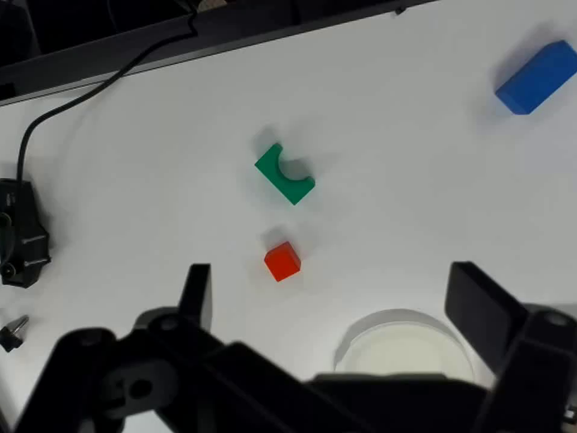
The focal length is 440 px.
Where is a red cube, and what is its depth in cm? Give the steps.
Position in the image: (283, 261)
Endpoints: (274, 247), (290, 276)
Span in pixels = √((290 - 274)² + (276 - 247)²) = 33 px
Actual span ≈ 3.5 cm
Distance = focal length × actual span / span in pixels = 440 × 3.5 / 33 = 46.7 cm
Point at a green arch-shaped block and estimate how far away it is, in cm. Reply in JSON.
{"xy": [283, 180], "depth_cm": 45.6}
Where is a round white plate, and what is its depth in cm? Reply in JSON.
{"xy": [406, 352], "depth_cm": 49.9}
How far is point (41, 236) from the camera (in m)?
0.516
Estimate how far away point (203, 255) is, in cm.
51.6
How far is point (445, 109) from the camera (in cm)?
42.9
